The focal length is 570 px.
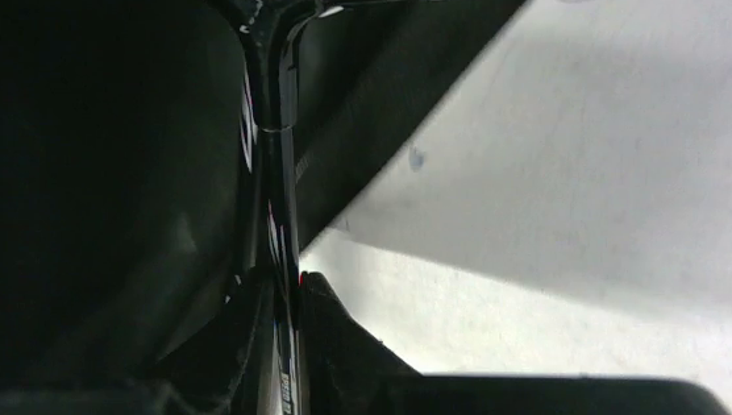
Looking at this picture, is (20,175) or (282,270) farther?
(20,175)

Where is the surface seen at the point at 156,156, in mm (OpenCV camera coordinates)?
(-65, -16, 171)

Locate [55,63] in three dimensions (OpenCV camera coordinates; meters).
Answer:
(-0.087, -0.041, 0.152)

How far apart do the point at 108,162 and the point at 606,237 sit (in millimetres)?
140

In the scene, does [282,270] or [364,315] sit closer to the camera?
[282,270]

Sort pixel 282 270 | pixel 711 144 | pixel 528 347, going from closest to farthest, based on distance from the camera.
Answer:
pixel 711 144
pixel 282 270
pixel 528 347

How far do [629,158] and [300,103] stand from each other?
76mm

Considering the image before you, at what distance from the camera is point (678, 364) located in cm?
15.1

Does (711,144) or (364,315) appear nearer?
(711,144)

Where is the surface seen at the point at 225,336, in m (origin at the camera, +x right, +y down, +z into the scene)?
(-0.024, 0.022, 0.093)

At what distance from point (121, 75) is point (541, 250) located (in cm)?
12.2

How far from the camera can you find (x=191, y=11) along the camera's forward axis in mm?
145

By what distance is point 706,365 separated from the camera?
14.9 cm

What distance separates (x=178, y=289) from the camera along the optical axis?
201mm

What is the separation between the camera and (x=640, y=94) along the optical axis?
11.7 cm

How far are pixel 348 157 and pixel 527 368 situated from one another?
0.080 m

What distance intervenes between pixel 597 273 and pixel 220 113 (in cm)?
10.8

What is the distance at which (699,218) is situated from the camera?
0.419 ft

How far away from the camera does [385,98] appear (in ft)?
0.451

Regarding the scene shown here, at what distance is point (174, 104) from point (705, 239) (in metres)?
0.136

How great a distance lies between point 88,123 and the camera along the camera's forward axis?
16.2 centimetres

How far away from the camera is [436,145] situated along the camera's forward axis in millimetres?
138

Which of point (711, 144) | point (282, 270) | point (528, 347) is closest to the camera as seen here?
point (711, 144)
